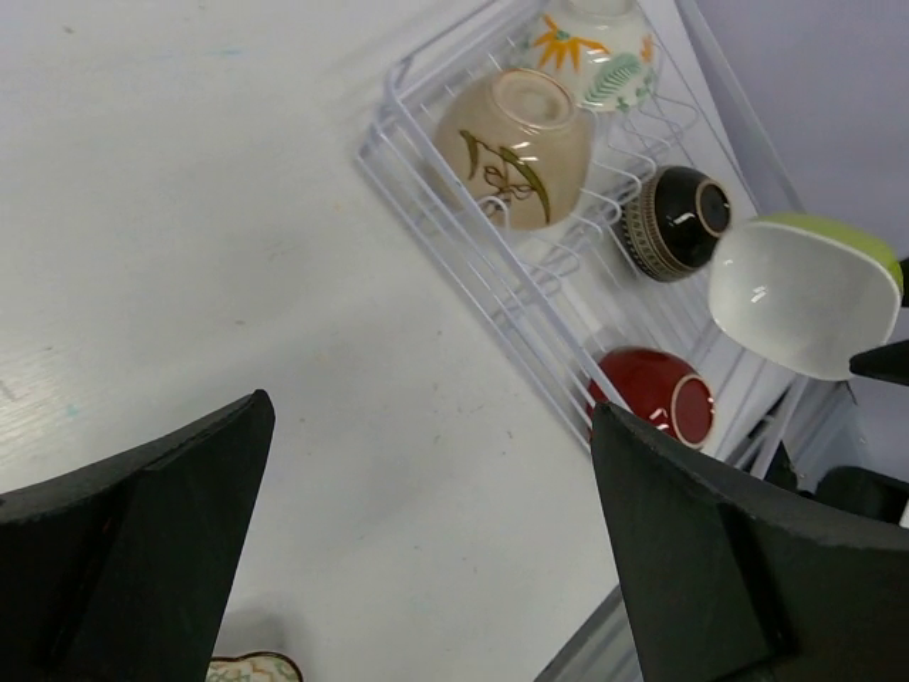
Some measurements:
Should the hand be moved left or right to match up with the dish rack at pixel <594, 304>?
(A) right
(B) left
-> A
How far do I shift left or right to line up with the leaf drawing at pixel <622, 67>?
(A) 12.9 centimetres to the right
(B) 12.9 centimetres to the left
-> A
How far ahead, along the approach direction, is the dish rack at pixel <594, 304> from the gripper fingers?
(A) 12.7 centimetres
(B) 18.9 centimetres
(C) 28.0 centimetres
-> C
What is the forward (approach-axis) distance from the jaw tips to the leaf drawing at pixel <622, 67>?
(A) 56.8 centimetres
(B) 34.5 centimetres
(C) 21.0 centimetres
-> B
